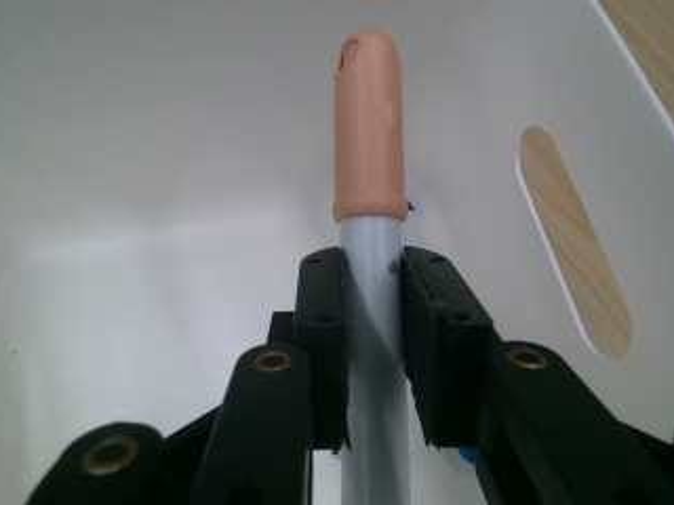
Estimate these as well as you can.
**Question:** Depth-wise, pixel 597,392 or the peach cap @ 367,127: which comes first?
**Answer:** the peach cap @ 367,127

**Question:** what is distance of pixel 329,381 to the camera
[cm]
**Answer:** about 7.1 cm

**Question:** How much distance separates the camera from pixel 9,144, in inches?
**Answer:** about 7.1 in

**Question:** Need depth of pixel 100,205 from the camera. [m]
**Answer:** about 0.224 m

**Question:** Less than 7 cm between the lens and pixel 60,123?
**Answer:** no

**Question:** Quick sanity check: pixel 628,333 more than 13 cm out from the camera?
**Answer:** yes

